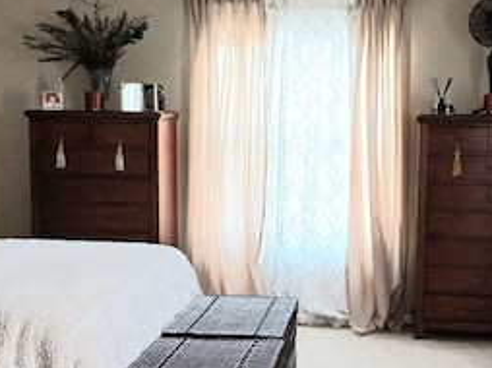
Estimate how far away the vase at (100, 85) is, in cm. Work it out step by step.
Endpoints: (99, 66), (103, 109)
Actual span ~ 29.4 cm
Span in the image = sqrt((103 - 99)**2 + (109 - 66)**2) = 43 px
Focal length ~ 900 px
Distance = focal length * actual span / span in the image = 900 * 29.4 / 43 = 615.3 cm
